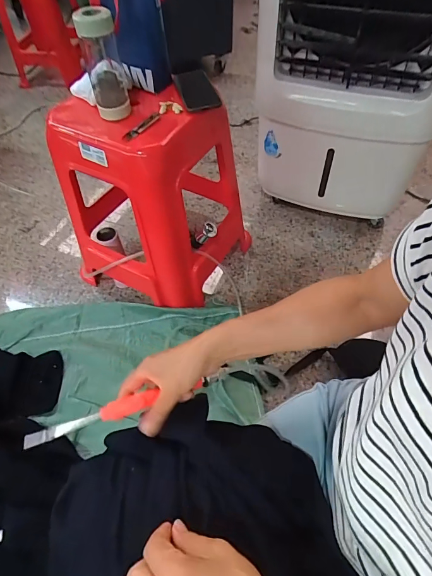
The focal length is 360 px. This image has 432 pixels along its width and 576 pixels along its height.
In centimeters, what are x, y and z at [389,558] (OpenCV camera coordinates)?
(15.1, 23.6, 31.0)

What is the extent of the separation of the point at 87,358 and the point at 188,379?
59.8cm

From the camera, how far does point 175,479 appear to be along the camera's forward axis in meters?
0.386

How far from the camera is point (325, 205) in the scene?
114.6 cm

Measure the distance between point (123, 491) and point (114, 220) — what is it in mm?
957

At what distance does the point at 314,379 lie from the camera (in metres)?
0.899

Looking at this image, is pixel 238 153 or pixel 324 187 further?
pixel 238 153

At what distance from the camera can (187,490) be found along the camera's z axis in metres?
0.376

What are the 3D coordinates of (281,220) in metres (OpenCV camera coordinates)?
(0.224, -0.231, 1.223)

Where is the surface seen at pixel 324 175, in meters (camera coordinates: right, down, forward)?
(0.316, -0.327, 1.033)

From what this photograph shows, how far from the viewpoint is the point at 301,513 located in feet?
1.314

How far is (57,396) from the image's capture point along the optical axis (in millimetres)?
871

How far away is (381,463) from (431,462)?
2.31 inches

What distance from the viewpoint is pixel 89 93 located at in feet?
2.327

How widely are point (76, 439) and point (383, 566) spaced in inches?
28.36

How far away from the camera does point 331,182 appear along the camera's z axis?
3.467 ft

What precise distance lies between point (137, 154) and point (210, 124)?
6.97 inches

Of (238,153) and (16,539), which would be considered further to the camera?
(238,153)

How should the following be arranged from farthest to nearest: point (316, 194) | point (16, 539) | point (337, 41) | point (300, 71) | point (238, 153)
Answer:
point (238, 153) → point (316, 194) → point (300, 71) → point (337, 41) → point (16, 539)

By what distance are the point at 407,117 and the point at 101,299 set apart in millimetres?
917

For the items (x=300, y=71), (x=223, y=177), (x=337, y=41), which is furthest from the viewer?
(x=223, y=177)

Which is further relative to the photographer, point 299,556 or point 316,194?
point 316,194

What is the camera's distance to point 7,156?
4.678 ft
